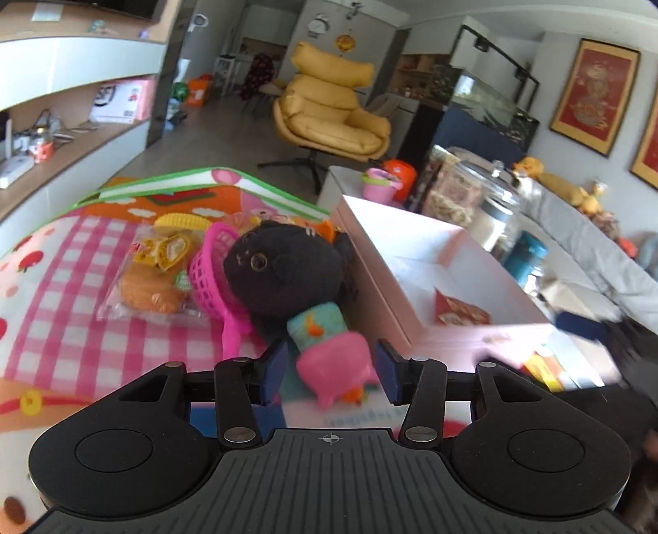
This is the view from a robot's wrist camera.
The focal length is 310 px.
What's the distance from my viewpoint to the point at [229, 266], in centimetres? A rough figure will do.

19

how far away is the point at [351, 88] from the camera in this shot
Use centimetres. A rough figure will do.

210

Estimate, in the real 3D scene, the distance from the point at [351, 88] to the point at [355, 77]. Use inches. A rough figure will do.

4

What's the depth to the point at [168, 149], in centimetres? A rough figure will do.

183

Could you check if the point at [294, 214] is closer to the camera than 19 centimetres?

no

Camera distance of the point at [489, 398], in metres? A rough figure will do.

0.07

